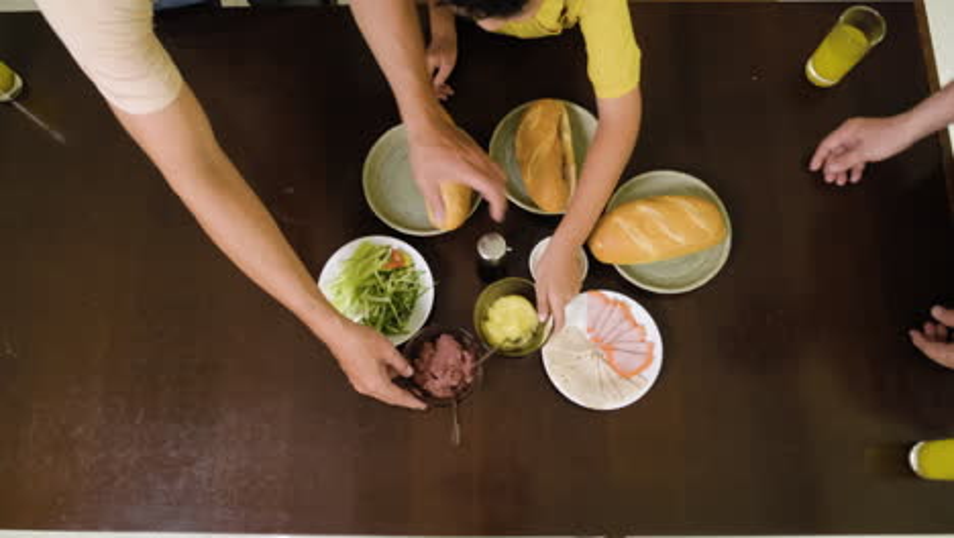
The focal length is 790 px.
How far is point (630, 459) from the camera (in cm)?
128.0
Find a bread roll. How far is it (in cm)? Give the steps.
Location: (657, 229)
Edge pixels: (590, 241), (720, 219)
Apparent span = √((720 − 590)² + (241 − 219)²) = 132 px
Real span ≈ 21.8 cm
Depth = focal length × real span ÷ apparent span = 790 × 21.8 ÷ 132 = 130.5 cm
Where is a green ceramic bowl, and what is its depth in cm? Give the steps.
Location: (679, 265)
Edge pixels: (659, 172), (687, 290)
Apparent span = √((687 − 659)² + (290 − 172)²) = 121 px
Real span ≈ 21.1 cm
Depth = focal length × real span ÷ apparent span = 790 × 21.1 ÷ 121 = 137.8 cm
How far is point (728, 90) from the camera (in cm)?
148.3
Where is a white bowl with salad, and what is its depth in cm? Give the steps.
Location: (380, 286)
Edge pixels: (329, 259), (429, 312)
Apparent span = √((429 − 329)² + (312 − 259)²) = 113 px
Real span ≈ 19.0 cm
Depth = focal length × real span ÷ apparent span = 790 × 19.0 ÷ 113 = 132.8 cm
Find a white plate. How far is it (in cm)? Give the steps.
Location: (602, 369)
Edge pixels: (575, 402), (643, 308)
Apparent span = √((643 − 575)² + (402 − 308)²) = 116 px
Real span ≈ 19.1 cm
Depth = focal length × real span ÷ apparent span = 790 × 19.1 ÷ 116 = 130.1 cm
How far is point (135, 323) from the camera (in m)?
1.338
